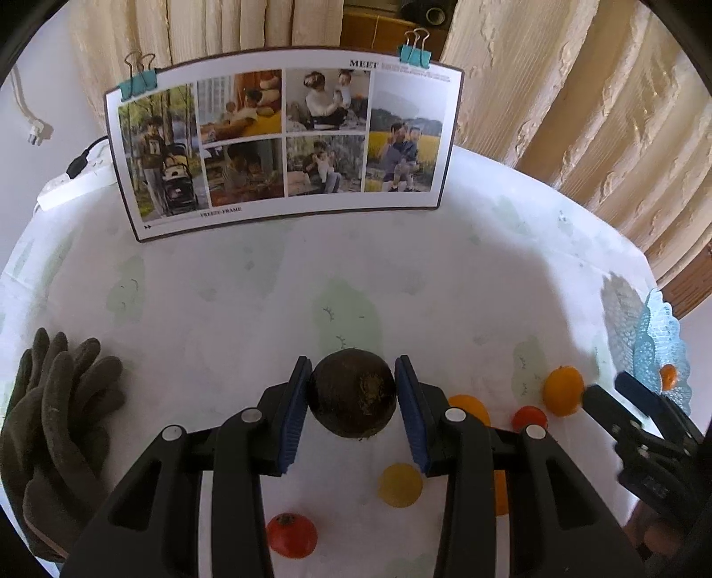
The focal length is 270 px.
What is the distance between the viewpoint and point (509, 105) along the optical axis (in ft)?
1.186

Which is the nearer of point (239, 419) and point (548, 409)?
point (239, 419)

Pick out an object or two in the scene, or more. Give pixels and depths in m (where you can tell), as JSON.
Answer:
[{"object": "yellow fruit", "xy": [399, 486], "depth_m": 0.120}, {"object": "red fruit", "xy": [292, 536]}, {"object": "white power strip", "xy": [71, 185]}, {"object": "photo board", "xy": [285, 142], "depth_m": 0.182}, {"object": "dark brown round fruit", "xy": [353, 396], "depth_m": 0.102}]

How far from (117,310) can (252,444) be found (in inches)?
7.46

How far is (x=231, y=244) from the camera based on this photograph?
0.205 metres

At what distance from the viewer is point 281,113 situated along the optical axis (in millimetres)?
165

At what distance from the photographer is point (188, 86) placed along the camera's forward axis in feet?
0.412

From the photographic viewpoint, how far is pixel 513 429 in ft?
0.509

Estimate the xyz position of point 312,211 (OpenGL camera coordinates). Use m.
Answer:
(-0.035, 0.071, -0.229)

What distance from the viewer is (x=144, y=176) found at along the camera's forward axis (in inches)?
6.22

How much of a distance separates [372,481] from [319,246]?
0.570ft

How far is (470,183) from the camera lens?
29.3 cm

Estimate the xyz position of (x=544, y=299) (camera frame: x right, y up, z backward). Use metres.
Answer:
(0.191, -0.006, -0.224)

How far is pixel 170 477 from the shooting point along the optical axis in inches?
1.73

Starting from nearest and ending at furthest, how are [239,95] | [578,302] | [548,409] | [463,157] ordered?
1. [239,95]
2. [548,409]
3. [578,302]
4. [463,157]

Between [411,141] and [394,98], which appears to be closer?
[394,98]

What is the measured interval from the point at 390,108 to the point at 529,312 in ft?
0.699

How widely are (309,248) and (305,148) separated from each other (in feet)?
0.265
